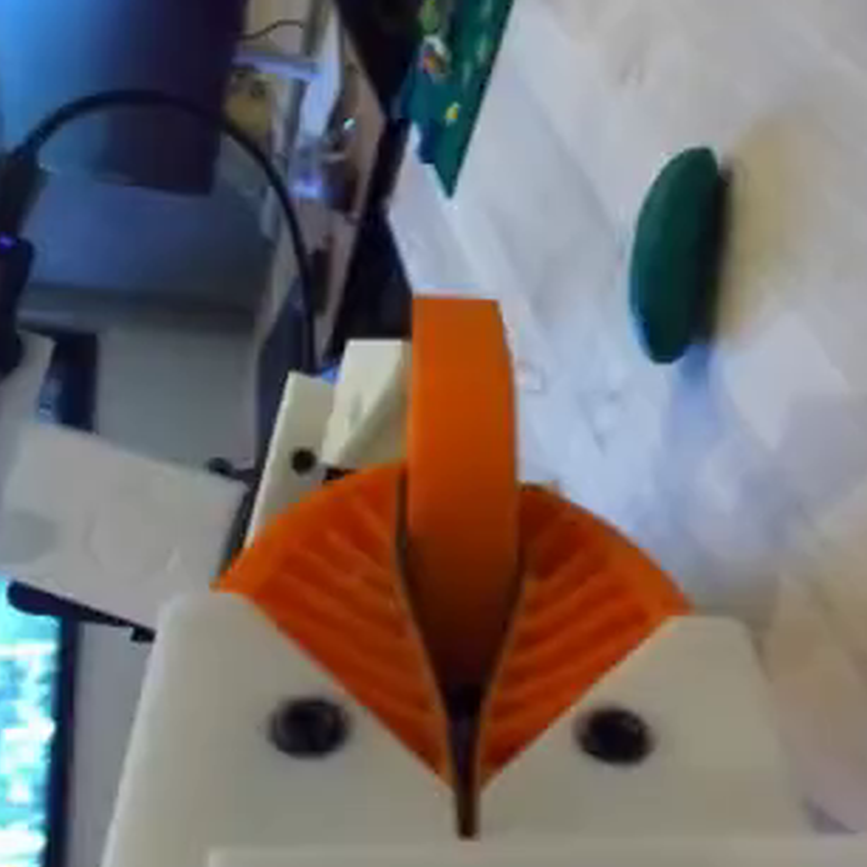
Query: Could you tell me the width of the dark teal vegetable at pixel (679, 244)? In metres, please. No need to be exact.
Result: 0.04 m
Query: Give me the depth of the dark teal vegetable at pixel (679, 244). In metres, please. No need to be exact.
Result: About 0.44 m from the camera.
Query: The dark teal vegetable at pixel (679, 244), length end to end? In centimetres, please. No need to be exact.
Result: Around 9 cm, longest side.
